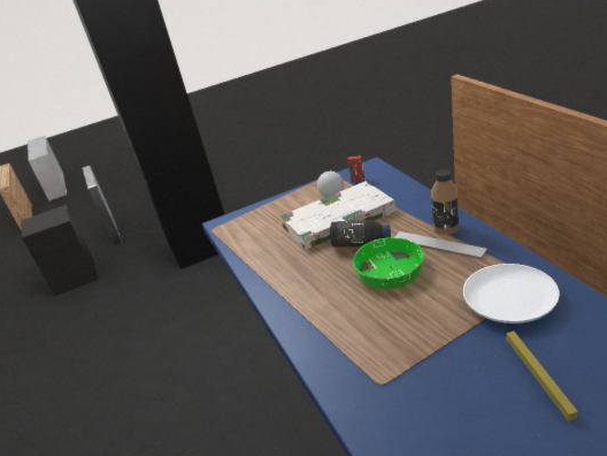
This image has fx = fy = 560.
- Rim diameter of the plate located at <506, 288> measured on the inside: 0.154 m
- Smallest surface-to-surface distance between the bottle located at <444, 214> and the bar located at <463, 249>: 0.026 m
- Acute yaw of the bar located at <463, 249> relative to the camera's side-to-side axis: 35 degrees
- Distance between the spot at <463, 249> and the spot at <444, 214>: 0.086 m
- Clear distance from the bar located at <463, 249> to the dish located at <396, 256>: 0.026 m
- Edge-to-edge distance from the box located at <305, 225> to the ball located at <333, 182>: 0.011 m
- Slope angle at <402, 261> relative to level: 0 degrees
